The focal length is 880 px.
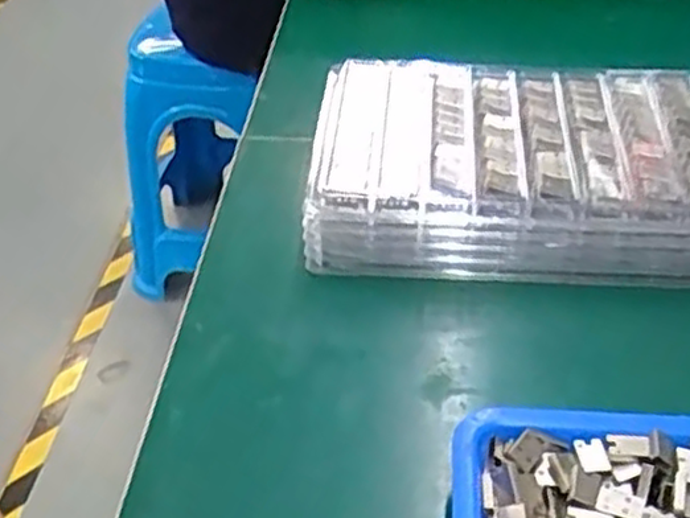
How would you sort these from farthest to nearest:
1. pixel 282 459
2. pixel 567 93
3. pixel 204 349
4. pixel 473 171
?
pixel 567 93 > pixel 473 171 > pixel 204 349 > pixel 282 459

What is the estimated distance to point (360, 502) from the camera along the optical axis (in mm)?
381

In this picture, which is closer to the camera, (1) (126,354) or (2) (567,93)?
(2) (567,93)

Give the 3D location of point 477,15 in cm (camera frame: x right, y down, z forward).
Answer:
(12.1, -22.1, 83.8)

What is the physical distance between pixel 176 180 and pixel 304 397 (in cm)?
158.6

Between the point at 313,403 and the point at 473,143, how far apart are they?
0.644 feet

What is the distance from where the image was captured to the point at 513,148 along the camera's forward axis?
52.4 cm

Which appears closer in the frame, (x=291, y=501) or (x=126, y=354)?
(x=291, y=501)

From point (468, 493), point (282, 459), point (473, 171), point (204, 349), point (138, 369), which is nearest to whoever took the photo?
point (468, 493)

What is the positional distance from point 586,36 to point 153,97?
85.8 cm

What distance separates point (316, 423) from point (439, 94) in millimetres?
258

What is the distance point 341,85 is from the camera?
22.86 inches

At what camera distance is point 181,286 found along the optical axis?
1656mm

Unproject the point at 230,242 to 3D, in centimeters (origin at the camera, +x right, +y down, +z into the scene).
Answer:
(-7.1, -0.9, 55.0)

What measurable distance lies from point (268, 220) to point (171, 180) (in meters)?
1.454

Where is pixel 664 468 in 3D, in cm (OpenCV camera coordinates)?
(13.2, 8.7, 36.0)

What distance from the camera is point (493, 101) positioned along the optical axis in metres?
0.574

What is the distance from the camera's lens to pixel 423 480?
15.32 inches

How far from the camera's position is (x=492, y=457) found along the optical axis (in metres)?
0.376

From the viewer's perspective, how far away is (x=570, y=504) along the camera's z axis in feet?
1.150

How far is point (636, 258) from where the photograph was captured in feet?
1.600

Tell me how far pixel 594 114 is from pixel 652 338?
0.155 m

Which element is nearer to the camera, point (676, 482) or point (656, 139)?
point (676, 482)
